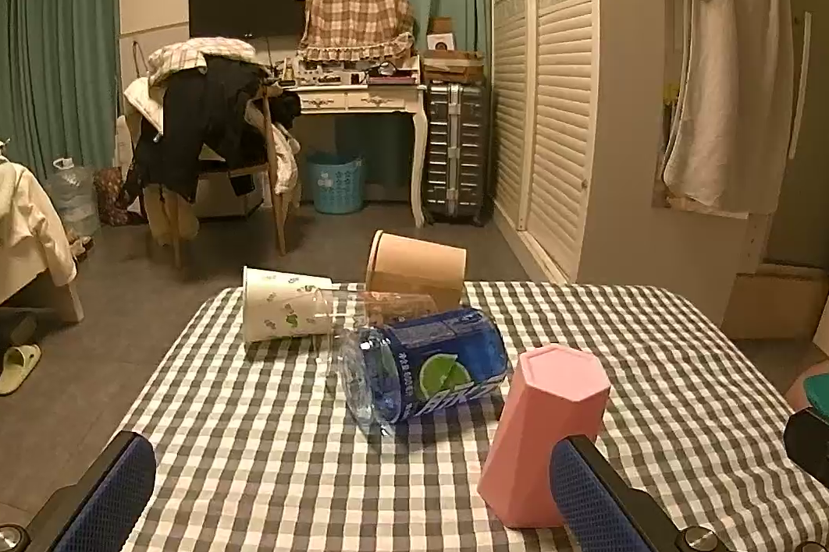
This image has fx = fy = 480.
Q: how far is the pink hexagonal cup @ x=557, y=394 from the blue bottle @ x=432, y=363 in real life
Answer in a sentence.
A: The Euclidean distance from the blue bottle @ x=432, y=363 to the pink hexagonal cup @ x=557, y=394 measures 11.3 cm.
Q: Please estimate the real-world length of the blue bottle, taking its longest visible dimension. Answer in a sentence.
A: The estimate for the length of the blue bottle is 12.0 cm.
Q: the blue bottle broader than 10 cm
A: nope
Q: With the gripper opened to 20 cm, will the white paper cup @ x=280, y=303 fit between the fingers?
A: yep
Q: How far off is the white paper cup @ x=280, y=303 from whoever took this picture? Answer in a sentence.
A: The white paper cup @ x=280, y=303 appears at a camera distance of 41.9 cm.
